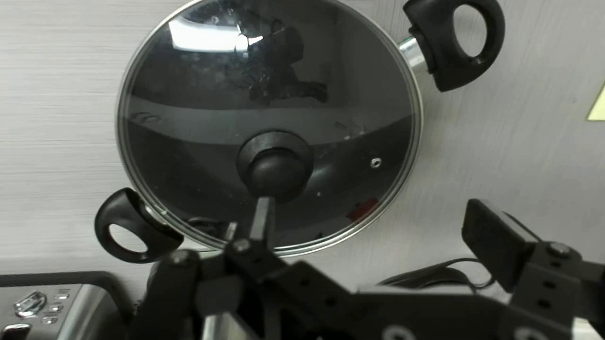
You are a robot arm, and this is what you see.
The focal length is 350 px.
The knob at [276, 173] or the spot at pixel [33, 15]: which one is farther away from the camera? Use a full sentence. Between the knob at [276, 173] and the spot at pixel [33, 15], the one lying at greater depth is the spot at pixel [33, 15].
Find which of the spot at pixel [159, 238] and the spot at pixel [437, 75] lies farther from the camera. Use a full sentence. Out of the spot at pixel [159, 238] and the spot at pixel [437, 75], the one further from the camera is the spot at pixel [159, 238].
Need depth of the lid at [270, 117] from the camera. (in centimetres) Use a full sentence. Measured from the camera, the lid at [270, 117] is 26.1 centimeters away.
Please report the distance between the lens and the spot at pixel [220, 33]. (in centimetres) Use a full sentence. From the viewpoint of this photo, the spot at pixel [220, 33] is 23.1 centimeters away.
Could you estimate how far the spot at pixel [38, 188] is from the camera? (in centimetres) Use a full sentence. Along the camera's viewing axis, the spot at pixel [38, 188] is 41.3 centimeters out.
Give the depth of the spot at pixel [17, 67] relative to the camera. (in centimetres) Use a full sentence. The spot at pixel [17, 67] is at a depth of 33.8 centimeters.
